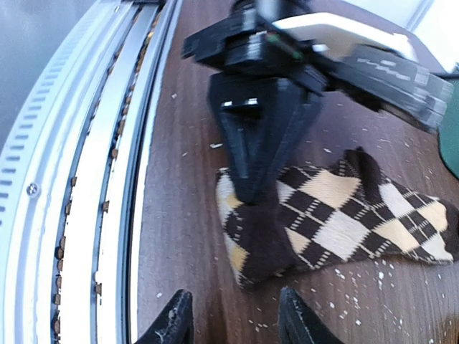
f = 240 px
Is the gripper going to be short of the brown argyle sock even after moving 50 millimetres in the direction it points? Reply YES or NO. YES
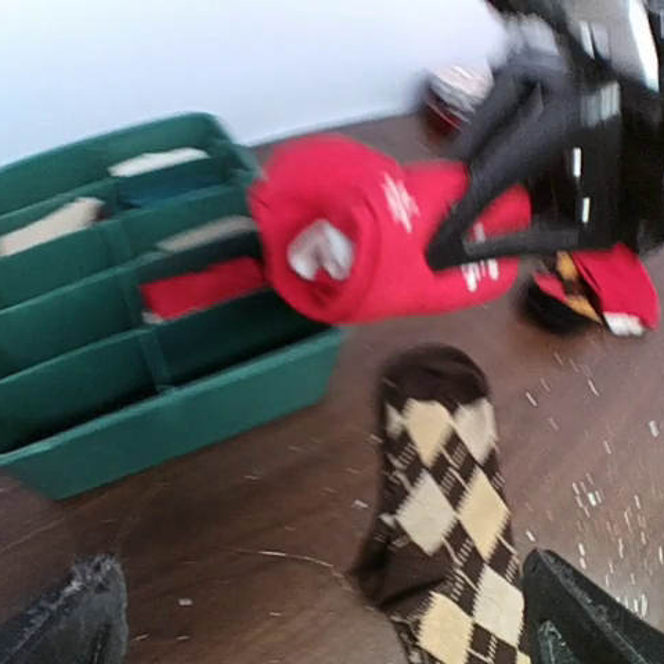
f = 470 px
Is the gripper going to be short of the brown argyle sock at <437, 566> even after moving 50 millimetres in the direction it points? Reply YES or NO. YES
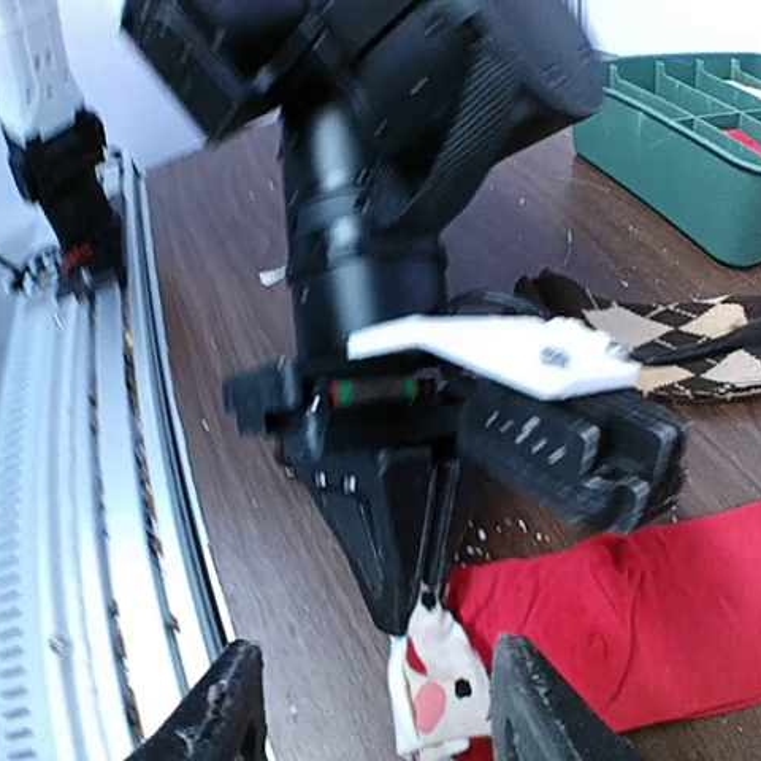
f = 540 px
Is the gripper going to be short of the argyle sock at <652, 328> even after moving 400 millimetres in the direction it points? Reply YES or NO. NO
